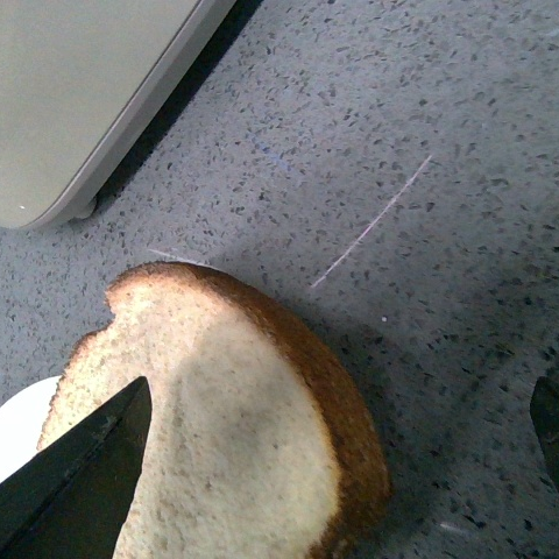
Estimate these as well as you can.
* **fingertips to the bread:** 2.0 cm
